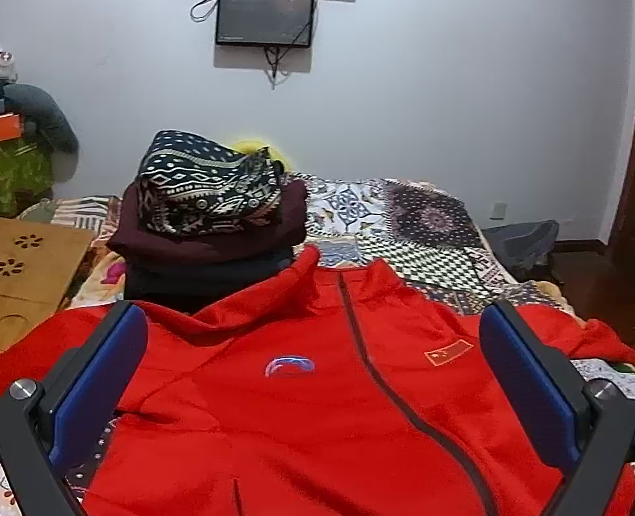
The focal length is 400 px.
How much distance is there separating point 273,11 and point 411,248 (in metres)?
1.122

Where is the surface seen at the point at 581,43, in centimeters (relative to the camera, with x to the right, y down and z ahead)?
(139.6, -104.2, 150.6)

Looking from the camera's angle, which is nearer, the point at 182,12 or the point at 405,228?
the point at 405,228

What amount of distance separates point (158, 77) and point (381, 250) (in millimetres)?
1286

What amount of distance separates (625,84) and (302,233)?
2.262 meters

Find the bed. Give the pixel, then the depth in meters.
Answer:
(417, 221), 0.954 meters

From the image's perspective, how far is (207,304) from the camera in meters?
0.561

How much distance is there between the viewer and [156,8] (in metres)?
1.332

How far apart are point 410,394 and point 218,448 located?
0.216 m

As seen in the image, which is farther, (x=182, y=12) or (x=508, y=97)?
(x=508, y=97)

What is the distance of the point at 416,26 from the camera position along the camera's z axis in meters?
1.460

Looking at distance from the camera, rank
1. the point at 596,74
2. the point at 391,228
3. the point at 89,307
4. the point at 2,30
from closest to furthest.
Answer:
the point at 89,307, the point at 391,228, the point at 2,30, the point at 596,74

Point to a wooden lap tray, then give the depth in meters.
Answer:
(1, 286), 0.630 meters

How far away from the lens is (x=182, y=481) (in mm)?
268

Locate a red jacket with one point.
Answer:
(313, 422)

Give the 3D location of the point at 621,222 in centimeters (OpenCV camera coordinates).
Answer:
(177.7, -12.2, 182.9)

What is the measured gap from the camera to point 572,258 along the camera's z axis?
2.002 metres

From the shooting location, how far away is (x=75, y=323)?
1.513 feet

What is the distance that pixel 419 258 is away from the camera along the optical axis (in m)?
0.803

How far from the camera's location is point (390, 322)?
581mm
